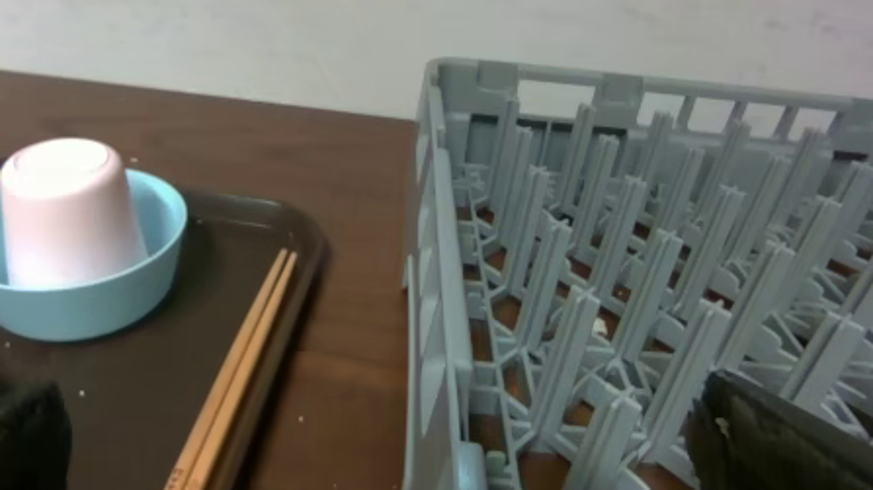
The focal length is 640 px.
Relative to my fingers, the small light blue bowl near <69, 313> is on my left.
The approach-axis offset between the TCP and the small light blue bowl near <69, 313> is 18.6 cm.
